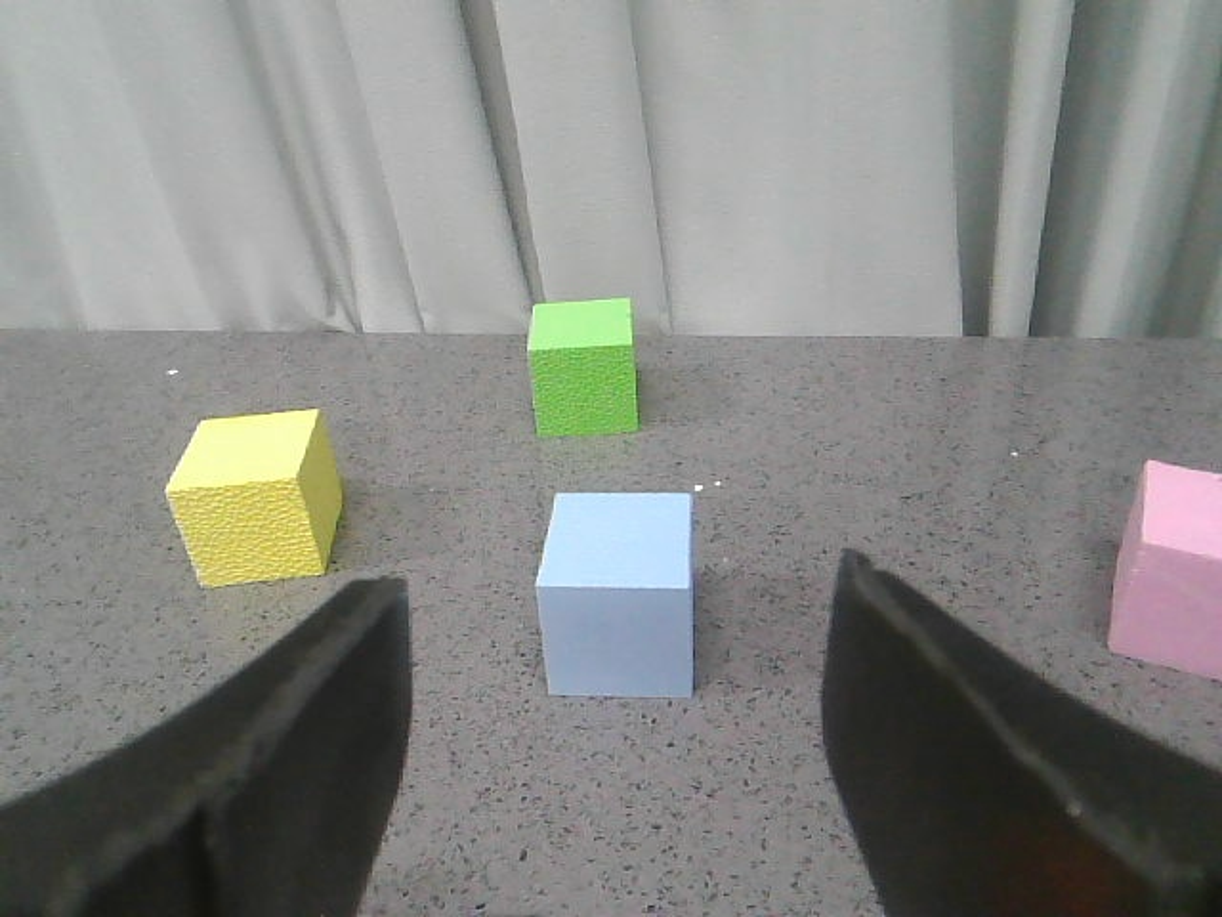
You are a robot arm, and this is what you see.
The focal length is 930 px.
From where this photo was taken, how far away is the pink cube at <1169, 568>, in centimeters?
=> Roughly 36.0 centimeters from the viewpoint.
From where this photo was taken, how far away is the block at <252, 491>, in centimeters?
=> Roughly 43.7 centimeters from the viewpoint.
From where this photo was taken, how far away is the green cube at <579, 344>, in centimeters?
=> Roughly 52.7 centimeters from the viewpoint.
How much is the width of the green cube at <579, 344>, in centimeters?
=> roughly 6.0 centimeters
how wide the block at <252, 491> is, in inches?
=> I'd estimate 3.3 inches.
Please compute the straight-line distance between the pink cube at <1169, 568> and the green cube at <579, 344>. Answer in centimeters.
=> ~30.1 centimeters
